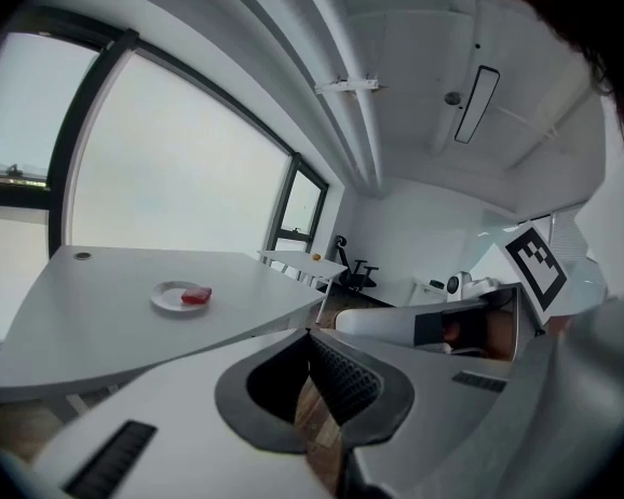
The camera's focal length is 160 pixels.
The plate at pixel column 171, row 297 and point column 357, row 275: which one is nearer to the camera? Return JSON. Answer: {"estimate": "plate at pixel column 171, row 297"}
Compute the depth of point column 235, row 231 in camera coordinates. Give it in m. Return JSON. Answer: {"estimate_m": 1.041}
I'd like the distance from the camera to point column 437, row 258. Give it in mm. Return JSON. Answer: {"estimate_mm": 2184}
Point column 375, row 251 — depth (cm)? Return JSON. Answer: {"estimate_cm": 262.0}
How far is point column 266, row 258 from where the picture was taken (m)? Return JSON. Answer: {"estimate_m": 1.111}
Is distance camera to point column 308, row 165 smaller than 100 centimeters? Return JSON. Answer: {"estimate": false}
